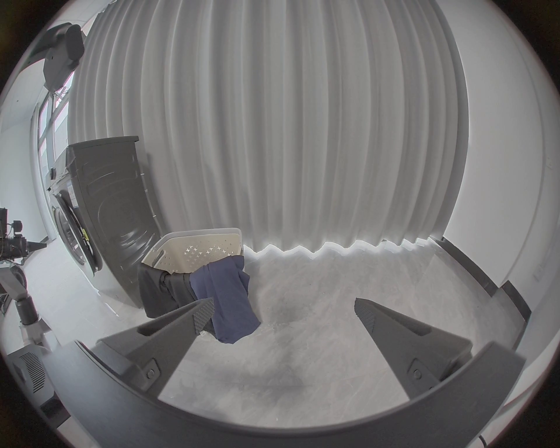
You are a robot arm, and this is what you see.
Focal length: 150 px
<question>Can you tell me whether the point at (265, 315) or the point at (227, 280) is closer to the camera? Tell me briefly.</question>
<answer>The point at (227, 280), I think.</answer>
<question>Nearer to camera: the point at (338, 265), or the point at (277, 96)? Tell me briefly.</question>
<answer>The point at (277, 96) is closer to the camera.</answer>
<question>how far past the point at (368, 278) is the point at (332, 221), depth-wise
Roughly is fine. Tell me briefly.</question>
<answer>The gap is 17 cm.</answer>
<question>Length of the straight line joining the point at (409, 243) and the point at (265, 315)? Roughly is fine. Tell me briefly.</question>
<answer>About 128 cm.</answer>
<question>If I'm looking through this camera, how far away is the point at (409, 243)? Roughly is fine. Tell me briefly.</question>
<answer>106 cm.</answer>
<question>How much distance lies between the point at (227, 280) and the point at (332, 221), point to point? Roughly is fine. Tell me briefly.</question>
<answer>roughly 75 cm</answer>
